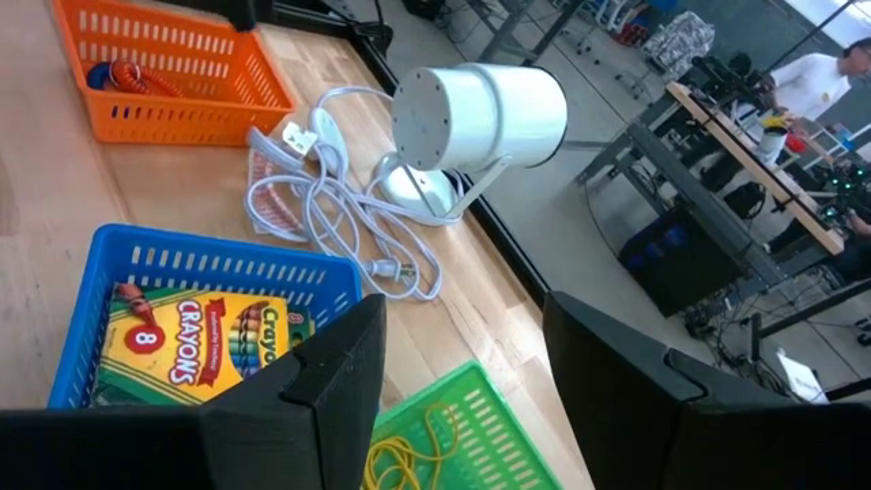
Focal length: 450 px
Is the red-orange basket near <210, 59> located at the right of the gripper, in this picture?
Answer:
No.
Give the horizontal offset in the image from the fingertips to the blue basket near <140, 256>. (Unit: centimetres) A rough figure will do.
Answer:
18 cm to the left.
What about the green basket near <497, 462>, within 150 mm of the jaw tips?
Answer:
No.
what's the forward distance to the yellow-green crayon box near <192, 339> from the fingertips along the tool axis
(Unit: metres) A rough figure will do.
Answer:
~0.12 m.
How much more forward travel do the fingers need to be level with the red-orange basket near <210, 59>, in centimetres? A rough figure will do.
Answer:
~35 cm.
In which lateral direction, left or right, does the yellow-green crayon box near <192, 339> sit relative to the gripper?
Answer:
Left.
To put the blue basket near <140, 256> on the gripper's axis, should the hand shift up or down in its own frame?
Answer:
Down.
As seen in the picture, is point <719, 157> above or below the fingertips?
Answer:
Above.
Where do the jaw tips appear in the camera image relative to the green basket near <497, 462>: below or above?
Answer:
Above.
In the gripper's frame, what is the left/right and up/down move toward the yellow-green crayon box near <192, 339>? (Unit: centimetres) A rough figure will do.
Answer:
15 cm to the left, 8 cm down.
